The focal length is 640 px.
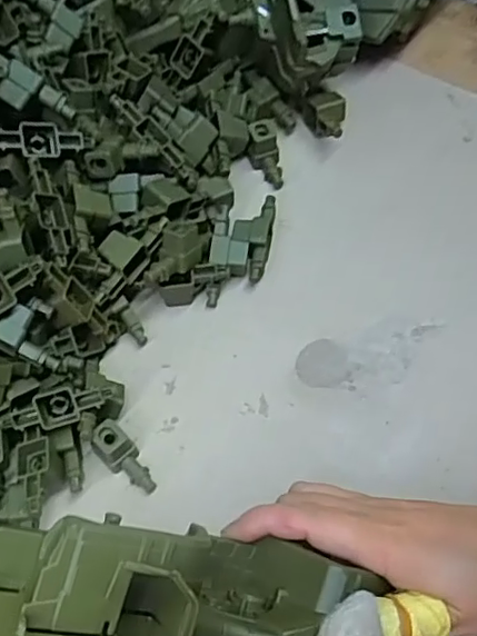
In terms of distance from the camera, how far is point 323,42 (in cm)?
47.9

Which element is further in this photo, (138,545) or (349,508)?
(349,508)

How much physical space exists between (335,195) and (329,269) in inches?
2.47

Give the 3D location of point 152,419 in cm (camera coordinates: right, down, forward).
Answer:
(-5.3, 6.5, 38.7)

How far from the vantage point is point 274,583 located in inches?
10.79

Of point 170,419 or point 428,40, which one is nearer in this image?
point 170,419

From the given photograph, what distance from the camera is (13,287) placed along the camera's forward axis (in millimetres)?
349

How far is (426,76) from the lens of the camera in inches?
21.68

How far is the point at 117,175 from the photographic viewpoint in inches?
17.39

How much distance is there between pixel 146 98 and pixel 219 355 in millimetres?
184

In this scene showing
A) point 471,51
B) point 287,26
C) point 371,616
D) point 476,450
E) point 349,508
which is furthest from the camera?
point 471,51

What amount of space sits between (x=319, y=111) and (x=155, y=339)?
21.0 centimetres

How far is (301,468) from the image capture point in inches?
14.91

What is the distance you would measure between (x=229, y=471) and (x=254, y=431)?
0.096 feet

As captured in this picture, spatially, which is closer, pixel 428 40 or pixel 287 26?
pixel 287 26

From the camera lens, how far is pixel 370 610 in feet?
0.79

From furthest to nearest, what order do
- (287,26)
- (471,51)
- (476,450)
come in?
(471,51) > (287,26) > (476,450)

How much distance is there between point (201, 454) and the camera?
0.38 meters

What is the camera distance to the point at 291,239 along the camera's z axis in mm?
466

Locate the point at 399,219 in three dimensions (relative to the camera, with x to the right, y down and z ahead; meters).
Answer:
(0.110, -0.063, 0.480)

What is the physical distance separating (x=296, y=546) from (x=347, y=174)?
0.994 ft

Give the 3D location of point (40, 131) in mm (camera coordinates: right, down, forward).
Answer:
(-124, -111, 415)

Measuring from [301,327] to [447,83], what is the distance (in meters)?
0.24
